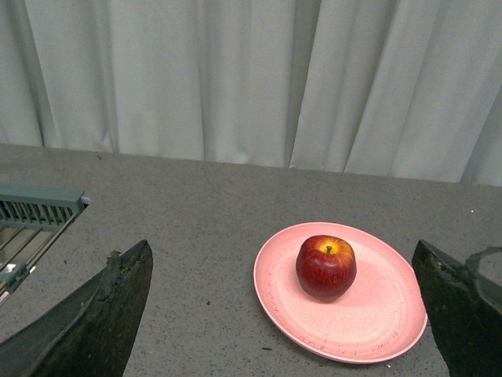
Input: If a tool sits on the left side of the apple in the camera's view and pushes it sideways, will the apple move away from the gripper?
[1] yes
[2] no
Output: [1]
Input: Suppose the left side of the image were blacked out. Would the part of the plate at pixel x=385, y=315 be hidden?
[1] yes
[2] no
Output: [2]
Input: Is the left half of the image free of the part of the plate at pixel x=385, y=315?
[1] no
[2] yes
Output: [2]
